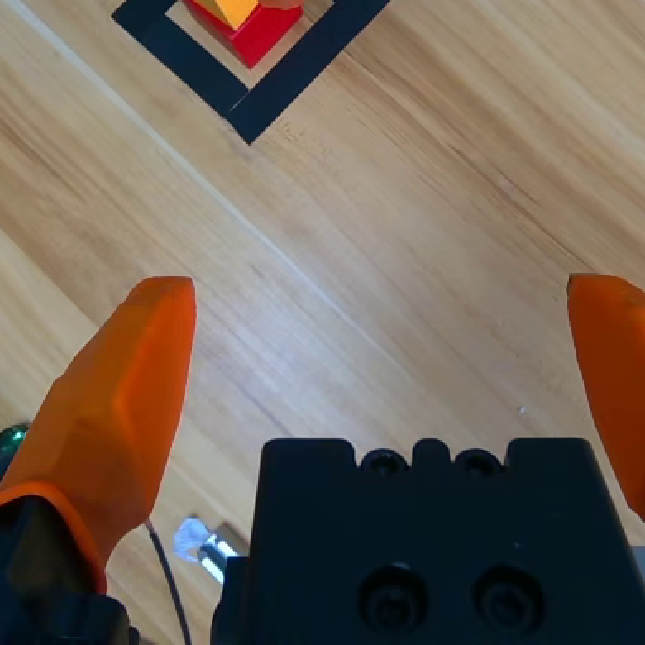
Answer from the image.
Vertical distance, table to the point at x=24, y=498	23 centimeters
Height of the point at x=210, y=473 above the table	0 centimeters
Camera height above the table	32 centimeters
